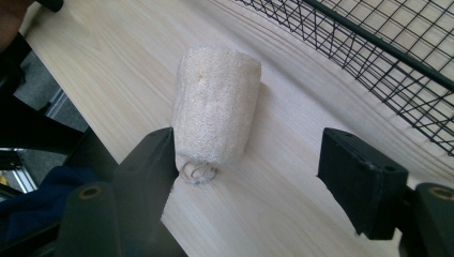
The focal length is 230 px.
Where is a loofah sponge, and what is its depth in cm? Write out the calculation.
Location: (220, 72)
Opposite edges: (207, 161), (222, 49)
Apparent span = sqrt((222 - 207)^2 + (161 - 49)^2) = 113 px
True span ≈ 7.6 cm
Distance = focal length * true span / apparent span = 230 * 7.6 / 113 = 15.5 cm
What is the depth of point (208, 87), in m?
0.157
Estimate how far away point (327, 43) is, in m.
0.193
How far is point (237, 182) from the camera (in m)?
0.200
